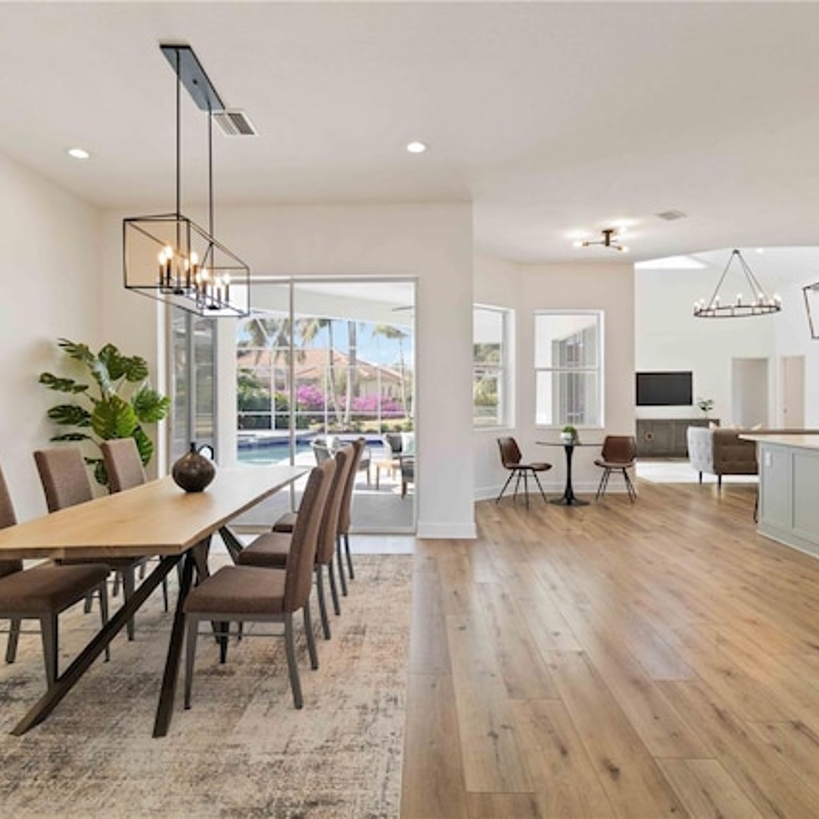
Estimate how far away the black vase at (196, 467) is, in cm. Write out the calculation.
Edge pixels: (193, 441), (193, 493)
Physical size ~ 27.8 cm
Apparent size = 493 - 441 = 52 px
Focal length ~ 600 px
Depth = focal length * physical size / apparent size = 600 * 27.8 / 52 = 320.8 cm
